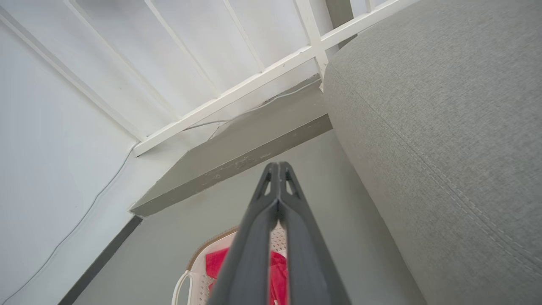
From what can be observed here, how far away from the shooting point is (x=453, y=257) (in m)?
0.172

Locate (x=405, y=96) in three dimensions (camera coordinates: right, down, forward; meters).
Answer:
(0.160, -0.066, 0.243)

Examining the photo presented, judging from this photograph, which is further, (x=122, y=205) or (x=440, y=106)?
(x=122, y=205)

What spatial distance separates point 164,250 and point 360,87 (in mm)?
827

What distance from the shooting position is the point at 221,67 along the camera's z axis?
960 millimetres

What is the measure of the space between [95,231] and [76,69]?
2.100ft

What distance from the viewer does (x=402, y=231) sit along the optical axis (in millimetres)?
251

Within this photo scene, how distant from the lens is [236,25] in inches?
25.66

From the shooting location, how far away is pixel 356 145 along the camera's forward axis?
1.104ft

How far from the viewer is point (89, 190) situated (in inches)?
31.30

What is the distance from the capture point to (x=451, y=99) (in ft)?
0.661

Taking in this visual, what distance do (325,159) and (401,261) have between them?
13.53 inches

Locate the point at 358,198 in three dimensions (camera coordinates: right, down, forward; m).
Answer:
(0.224, 0.121, 0.534)

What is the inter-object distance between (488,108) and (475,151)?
45 millimetres

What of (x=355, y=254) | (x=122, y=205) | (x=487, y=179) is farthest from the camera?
(x=122, y=205)

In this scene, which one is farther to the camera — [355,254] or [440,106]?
[355,254]

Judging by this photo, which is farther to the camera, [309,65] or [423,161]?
[309,65]

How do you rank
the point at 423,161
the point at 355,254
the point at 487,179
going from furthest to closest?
the point at 355,254 > the point at 423,161 > the point at 487,179

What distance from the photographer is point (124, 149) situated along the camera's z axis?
860mm

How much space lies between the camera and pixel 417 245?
0.222 metres

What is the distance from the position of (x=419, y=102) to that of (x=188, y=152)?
1005mm

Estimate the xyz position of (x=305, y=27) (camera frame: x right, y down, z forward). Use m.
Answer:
(0.112, -0.412, 0.678)

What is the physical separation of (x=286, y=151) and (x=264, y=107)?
0.941ft
